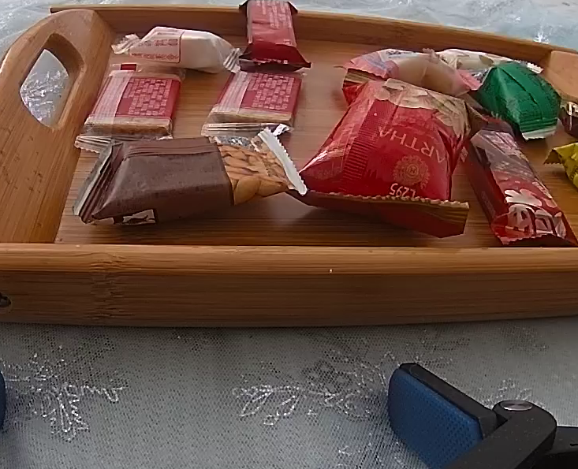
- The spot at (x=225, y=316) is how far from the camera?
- 16.0 cm
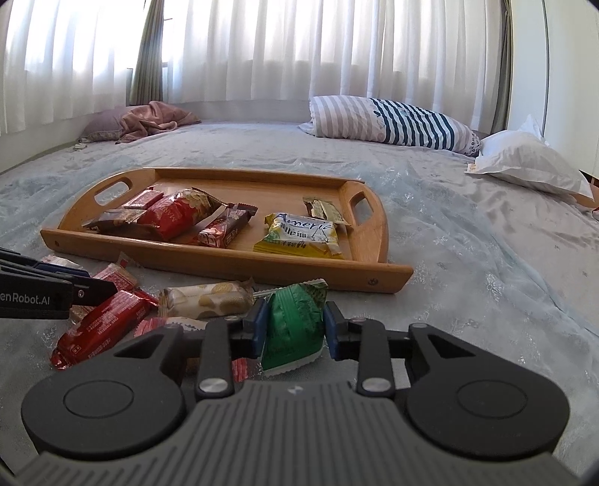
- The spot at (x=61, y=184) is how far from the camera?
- 38.4 cm
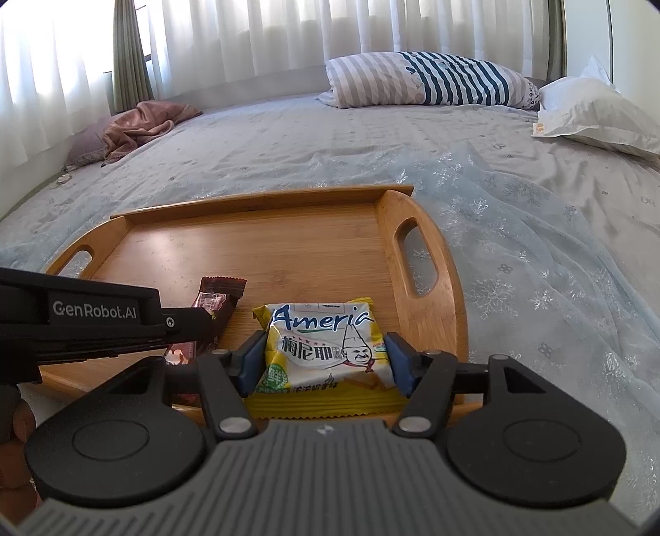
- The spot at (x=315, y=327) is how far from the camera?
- 15.1 cm
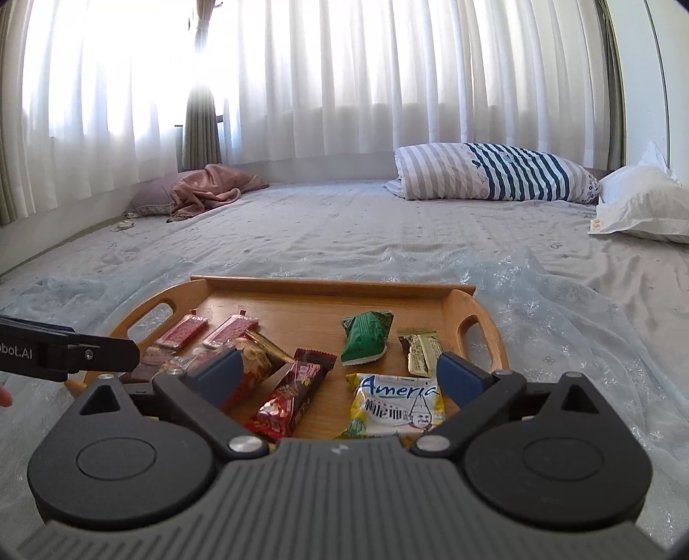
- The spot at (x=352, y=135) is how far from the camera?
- 154.3 cm
